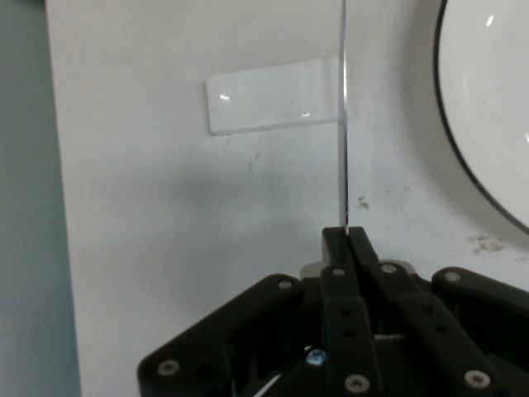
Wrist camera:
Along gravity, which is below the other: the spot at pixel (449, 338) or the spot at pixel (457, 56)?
The spot at pixel (457, 56)
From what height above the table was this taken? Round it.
27cm
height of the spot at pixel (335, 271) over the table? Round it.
12cm
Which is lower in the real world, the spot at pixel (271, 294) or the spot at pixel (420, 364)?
The spot at pixel (271, 294)
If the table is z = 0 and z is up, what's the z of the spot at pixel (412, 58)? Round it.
0cm
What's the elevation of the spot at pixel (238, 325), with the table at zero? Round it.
15cm
